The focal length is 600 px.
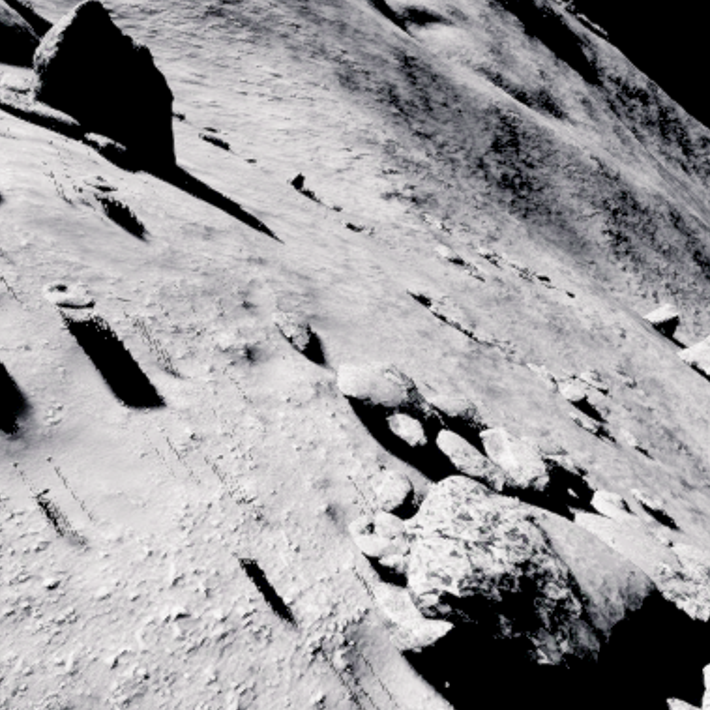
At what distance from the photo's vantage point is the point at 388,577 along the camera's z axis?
510 cm

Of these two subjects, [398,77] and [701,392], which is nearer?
[701,392]

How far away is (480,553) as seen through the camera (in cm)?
482

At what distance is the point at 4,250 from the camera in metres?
6.54

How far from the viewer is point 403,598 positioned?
474 cm

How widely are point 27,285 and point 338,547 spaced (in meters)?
4.44

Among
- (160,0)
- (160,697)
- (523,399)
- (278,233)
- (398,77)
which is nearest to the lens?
(160,697)

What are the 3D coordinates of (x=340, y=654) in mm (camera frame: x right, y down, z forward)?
(-116, 2246, 4334)

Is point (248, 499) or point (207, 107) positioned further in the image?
point (207, 107)

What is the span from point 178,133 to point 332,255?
38.0ft

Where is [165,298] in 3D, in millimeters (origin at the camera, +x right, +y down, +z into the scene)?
(-2534, -740, 7783)

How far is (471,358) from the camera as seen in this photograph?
1370 cm

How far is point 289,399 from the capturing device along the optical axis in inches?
277

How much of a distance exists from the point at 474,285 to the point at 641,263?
219 ft

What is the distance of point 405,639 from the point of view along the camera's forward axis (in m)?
4.41

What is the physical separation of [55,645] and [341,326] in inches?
290

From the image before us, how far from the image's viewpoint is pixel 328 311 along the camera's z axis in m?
10.6

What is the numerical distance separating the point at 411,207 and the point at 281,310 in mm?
27048

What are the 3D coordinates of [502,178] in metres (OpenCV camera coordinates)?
(14.86, -18.09, 68.39)

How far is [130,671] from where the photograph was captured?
358 centimetres

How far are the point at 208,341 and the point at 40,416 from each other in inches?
110

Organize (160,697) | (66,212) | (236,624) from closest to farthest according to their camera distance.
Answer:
(160,697)
(236,624)
(66,212)

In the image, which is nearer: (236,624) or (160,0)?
(236,624)
